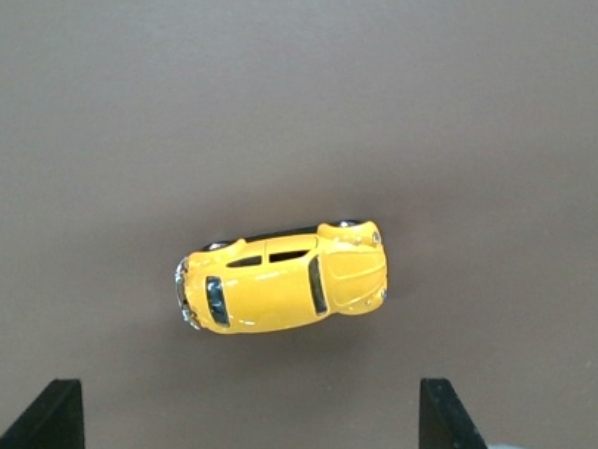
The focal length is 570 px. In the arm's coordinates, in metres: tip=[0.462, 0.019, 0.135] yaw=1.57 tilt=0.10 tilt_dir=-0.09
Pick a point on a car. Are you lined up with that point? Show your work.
Car: pixel (293, 278)
Where the gripper would land: (270, 258)
Error right in the picture ≈ 0.011 m
Error up in the picture ≈ -0.008 m
Picture right, in the arm's axes = (cos(yaw), sin(yaw)) = (cos(1.57), sin(1.57)) = (0.001, 1.000)
Picture up, in the arm's axes = (-sin(yaw), cos(yaw)) = (-1.000, 0.001)
Move = error right × picture right + error up × picture up = 0.011 × (0.001, 1.000) + (-0.008) × (-1.000, 0.001) = (0.008, 0.011) m
Target = tip + move = (0.462, 0.019) + (0.008, 0.011) = (0.470, 0.030) m
Distance to move = √(0.008² + 0.011²) = 0.014 m
Lined up (within 0.02 m)? 0.014 < 0.02, so yes
